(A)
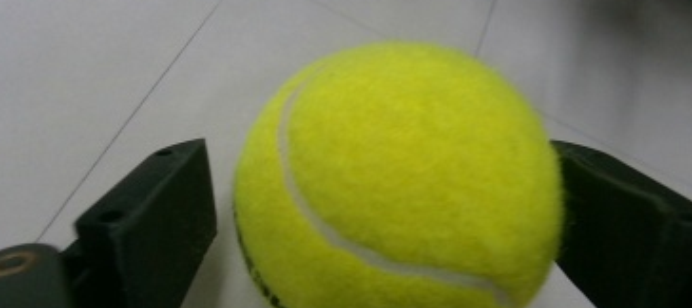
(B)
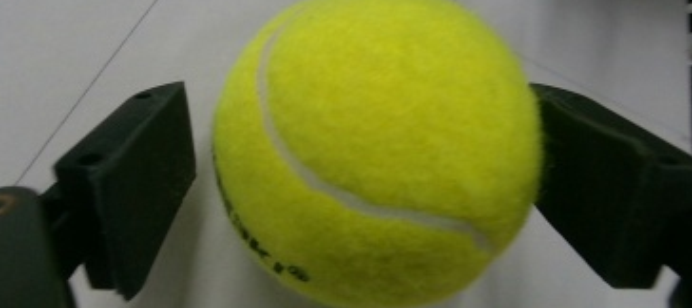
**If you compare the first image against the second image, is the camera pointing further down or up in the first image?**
up

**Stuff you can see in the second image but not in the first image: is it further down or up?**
down

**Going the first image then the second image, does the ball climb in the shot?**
yes

